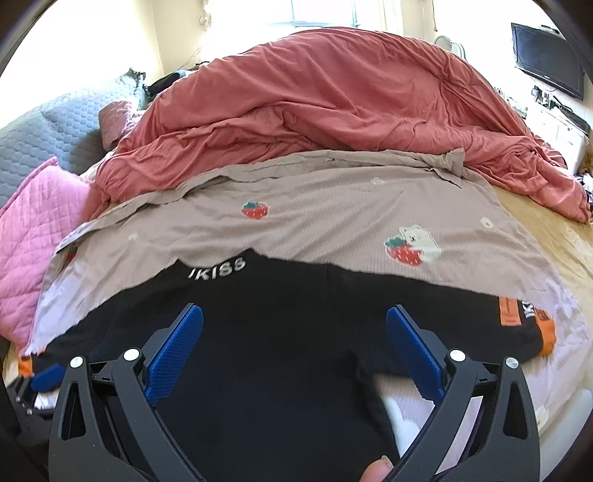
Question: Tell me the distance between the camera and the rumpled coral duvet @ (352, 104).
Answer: Roughly 536 millimeters.

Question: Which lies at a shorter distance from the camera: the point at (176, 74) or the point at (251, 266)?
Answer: The point at (251, 266).

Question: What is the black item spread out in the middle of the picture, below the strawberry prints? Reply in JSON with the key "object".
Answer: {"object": "long-sleeved shirt"}

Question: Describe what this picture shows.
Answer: A black long-sleeved top is laid out on a bed with rumpled bedding behind it, with two black and blue gripper jaws in the foreground.

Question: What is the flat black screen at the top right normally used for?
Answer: Watching shows or viewing images

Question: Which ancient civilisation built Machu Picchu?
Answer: The Inca

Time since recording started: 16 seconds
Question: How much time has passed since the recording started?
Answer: 16 seconds have passed since the recording started.

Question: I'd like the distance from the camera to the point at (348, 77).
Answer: Roughly 507 millimeters.

